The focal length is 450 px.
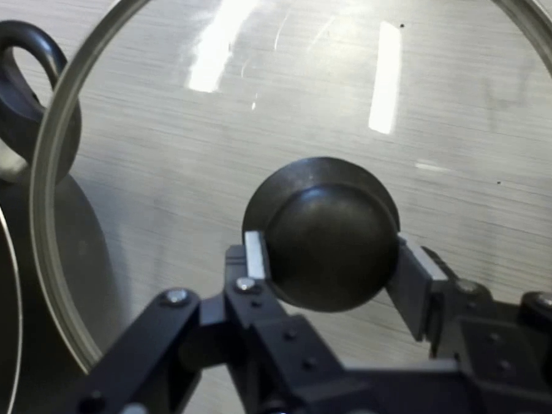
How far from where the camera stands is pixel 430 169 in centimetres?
26.1

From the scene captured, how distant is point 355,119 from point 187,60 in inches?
4.67

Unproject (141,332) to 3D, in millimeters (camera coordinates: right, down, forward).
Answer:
(-31, 29, 102)

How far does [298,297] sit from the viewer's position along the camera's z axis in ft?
0.512

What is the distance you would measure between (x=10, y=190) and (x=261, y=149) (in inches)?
5.67

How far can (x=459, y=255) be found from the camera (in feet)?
0.842

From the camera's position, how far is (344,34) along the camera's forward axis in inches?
10.78

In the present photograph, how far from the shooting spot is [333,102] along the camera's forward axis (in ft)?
0.902

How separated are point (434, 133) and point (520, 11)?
89mm

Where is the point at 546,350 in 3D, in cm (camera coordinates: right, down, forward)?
(6.9, 3.7, 12.0)

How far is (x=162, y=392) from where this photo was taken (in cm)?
9.3

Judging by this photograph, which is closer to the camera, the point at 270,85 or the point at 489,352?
the point at 489,352

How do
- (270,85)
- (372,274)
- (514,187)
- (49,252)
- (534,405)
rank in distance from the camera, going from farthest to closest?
1. (270,85)
2. (514,187)
3. (49,252)
4. (372,274)
5. (534,405)

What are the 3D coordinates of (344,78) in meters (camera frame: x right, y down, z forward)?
(0.040, -0.077, 0.273)

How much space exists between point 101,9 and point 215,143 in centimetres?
13.2

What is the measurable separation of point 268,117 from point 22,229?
0.155 m

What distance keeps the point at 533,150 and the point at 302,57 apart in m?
0.138

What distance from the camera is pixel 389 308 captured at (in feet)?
0.870

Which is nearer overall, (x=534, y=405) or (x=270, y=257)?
(x=534, y=405)

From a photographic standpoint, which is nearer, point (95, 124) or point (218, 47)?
point (218, 47)

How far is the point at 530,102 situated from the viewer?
0.821ft

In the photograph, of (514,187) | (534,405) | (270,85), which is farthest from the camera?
(270,85)

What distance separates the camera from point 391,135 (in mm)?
267
